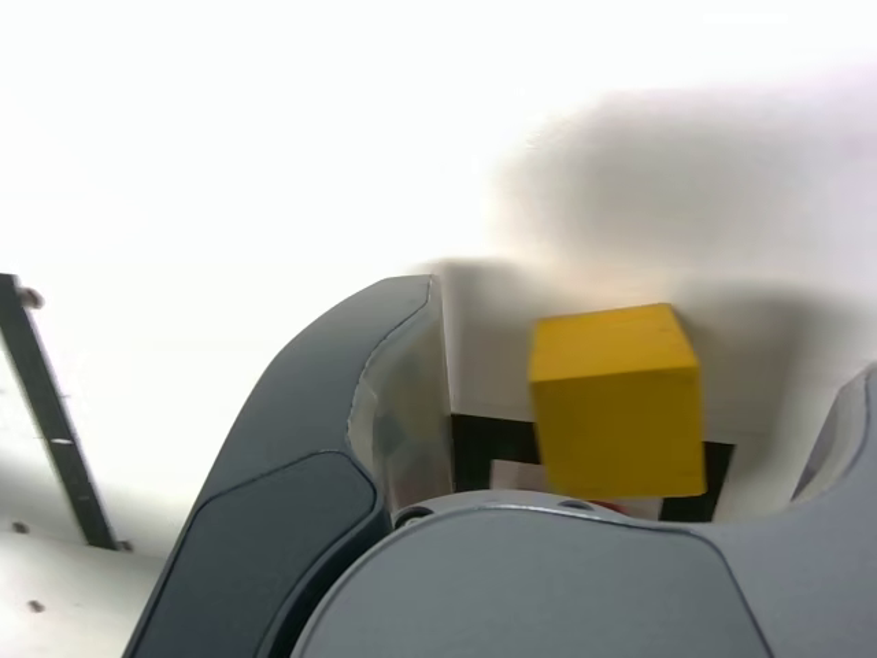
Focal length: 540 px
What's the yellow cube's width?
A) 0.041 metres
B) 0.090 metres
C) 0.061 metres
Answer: A)
